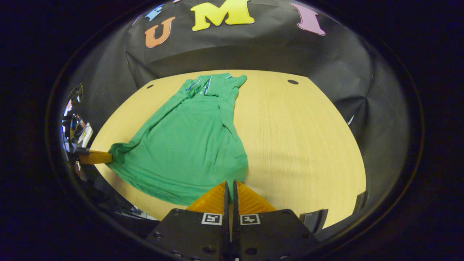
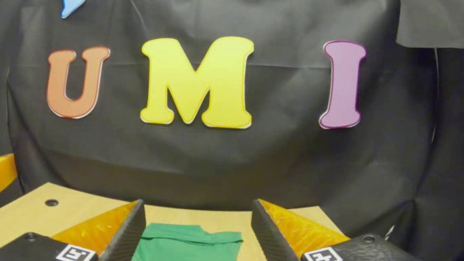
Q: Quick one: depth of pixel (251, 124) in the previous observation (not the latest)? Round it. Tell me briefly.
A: Looks like 28 cm.
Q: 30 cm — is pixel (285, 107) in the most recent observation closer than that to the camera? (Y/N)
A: N
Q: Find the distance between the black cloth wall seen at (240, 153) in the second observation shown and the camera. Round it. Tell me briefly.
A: Looks like 66 cm.
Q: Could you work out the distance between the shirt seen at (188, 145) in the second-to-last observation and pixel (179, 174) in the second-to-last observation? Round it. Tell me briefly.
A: It comes to 8 cm.
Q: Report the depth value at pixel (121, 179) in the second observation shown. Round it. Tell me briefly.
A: Looks like 66 cm.
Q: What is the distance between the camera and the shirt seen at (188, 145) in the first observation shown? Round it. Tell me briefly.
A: That's 25 cm.
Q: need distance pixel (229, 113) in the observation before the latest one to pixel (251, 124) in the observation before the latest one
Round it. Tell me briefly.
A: 7 cm
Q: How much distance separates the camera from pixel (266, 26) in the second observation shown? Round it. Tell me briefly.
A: It's roughly 62 cm from the lens.
